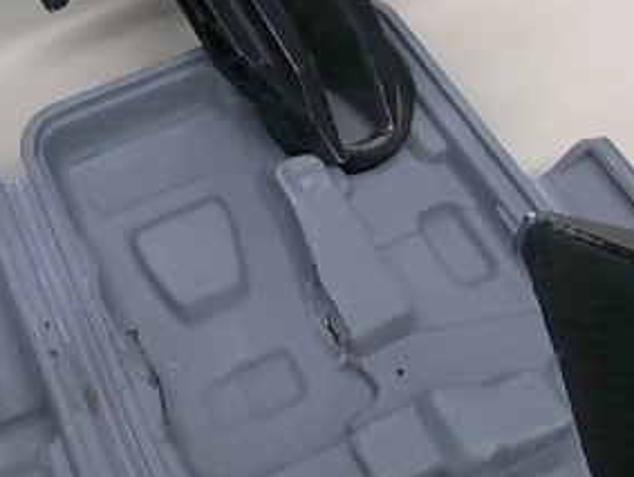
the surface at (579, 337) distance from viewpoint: 98mm
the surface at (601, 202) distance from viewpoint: 230mm
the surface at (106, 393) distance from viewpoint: 204mm
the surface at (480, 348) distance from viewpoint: 230mm
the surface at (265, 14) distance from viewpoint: 232mm
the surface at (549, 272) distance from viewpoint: 104mm
